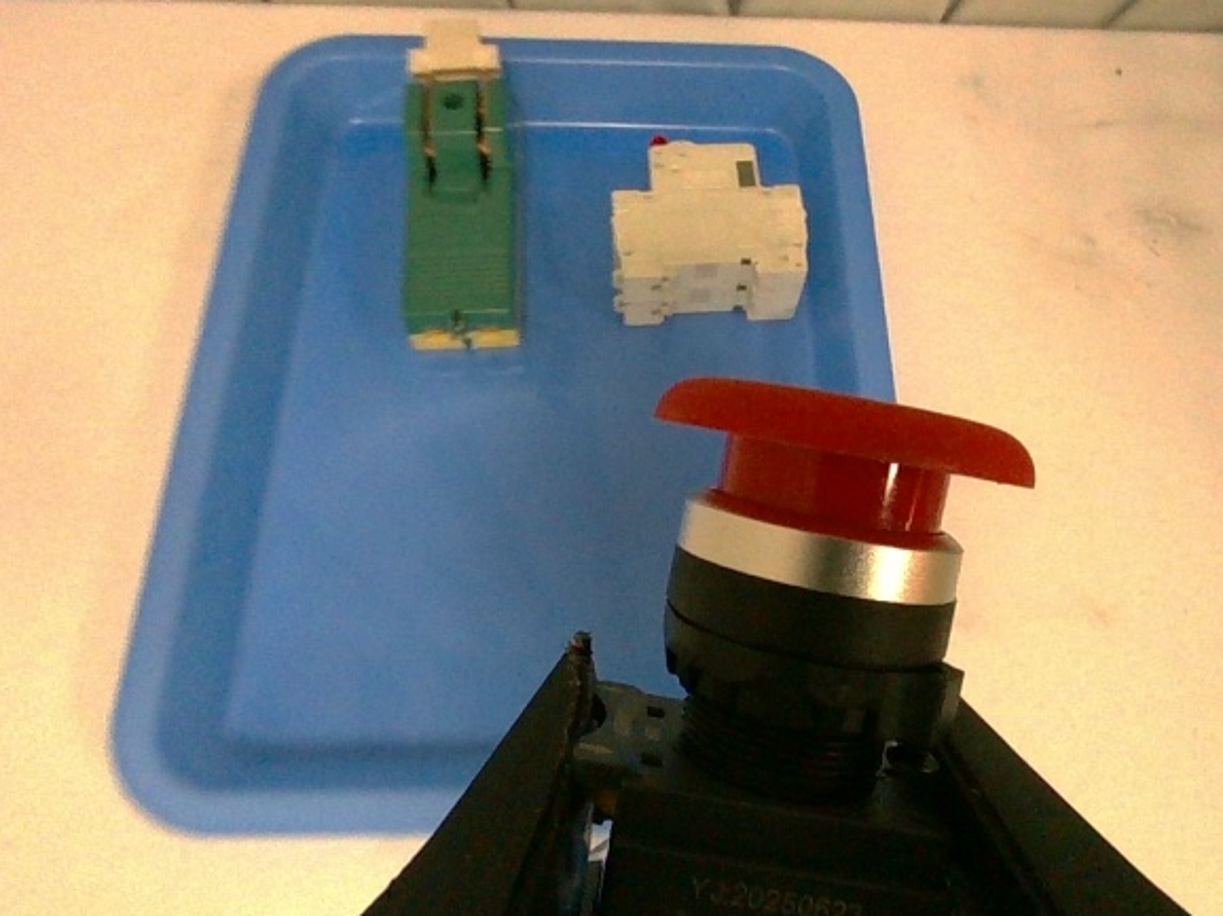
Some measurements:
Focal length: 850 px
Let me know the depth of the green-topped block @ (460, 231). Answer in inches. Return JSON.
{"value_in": 13.2}
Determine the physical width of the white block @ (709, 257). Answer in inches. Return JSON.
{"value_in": 3.0}
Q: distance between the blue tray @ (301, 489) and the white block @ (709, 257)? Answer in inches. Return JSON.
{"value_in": 7.1}
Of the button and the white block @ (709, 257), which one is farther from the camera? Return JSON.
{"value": "white block"}
